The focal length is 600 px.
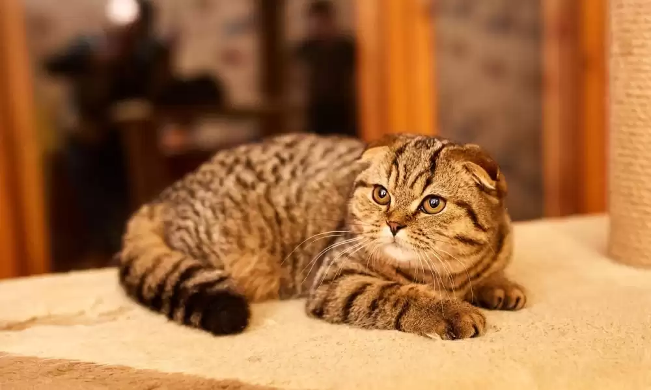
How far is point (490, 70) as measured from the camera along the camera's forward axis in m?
2.90

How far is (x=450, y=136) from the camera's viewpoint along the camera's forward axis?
2711 mm

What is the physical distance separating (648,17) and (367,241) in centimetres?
81

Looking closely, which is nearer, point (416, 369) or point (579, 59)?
point (416, 369)

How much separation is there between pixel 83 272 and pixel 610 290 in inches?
52.6

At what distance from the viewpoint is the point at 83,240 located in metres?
2.58

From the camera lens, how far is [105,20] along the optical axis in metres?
2.47

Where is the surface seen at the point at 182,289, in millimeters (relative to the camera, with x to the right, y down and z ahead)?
(-290, 192, 1218)

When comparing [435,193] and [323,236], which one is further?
[323,236]

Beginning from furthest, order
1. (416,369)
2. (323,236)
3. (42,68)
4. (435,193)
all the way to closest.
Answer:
(42,68)
(323,236)
(435,193)
(416,369)

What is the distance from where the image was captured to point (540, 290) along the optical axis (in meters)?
1.32

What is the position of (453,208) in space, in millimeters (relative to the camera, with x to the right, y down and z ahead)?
(242, 25, 1138)

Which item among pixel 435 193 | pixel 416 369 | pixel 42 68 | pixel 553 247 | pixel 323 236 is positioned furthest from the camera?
pixel 42 68

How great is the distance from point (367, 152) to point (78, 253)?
1.78 meters

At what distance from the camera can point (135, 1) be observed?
2461mm

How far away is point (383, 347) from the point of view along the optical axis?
103 cm

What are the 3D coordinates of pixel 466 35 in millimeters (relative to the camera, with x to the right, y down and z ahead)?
(650, -737, 2771)

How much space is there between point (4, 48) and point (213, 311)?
1.65m

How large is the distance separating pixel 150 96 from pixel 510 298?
6.00ft

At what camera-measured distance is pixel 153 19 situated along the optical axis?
249cm

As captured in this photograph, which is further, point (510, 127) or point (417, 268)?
point (510, 127)

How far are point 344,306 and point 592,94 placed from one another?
1863mm

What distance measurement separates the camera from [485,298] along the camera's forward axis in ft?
4.05
